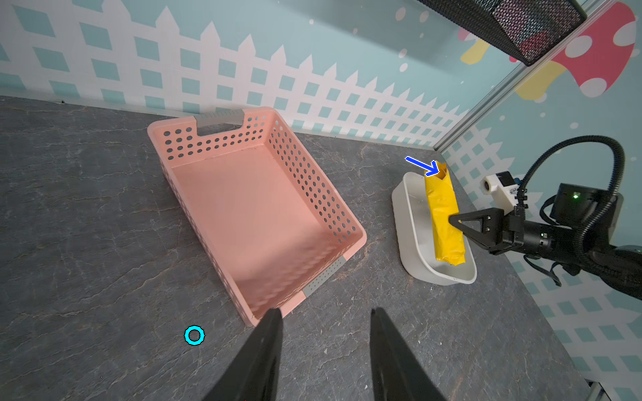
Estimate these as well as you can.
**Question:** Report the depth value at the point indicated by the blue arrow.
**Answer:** ~0.484 m

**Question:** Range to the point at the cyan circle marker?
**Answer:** ~0.276 m

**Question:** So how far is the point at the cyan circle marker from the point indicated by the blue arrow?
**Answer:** ~0.497 m

